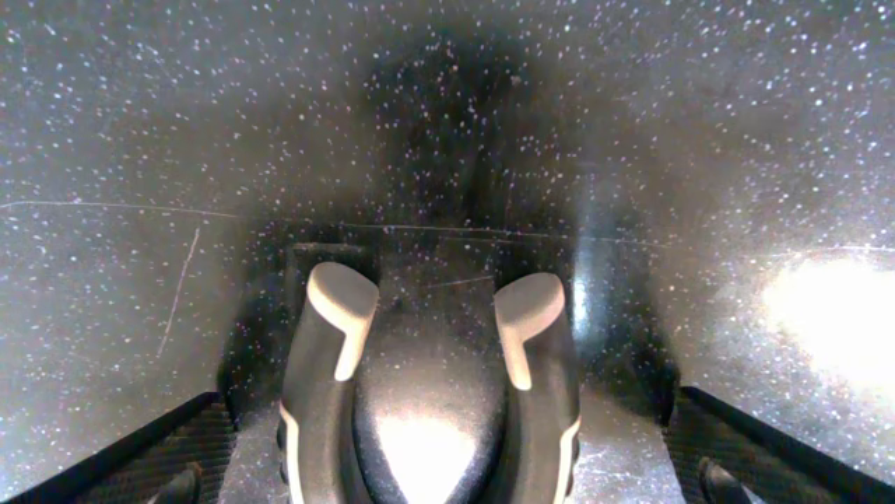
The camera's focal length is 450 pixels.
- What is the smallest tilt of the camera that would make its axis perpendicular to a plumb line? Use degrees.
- 71°
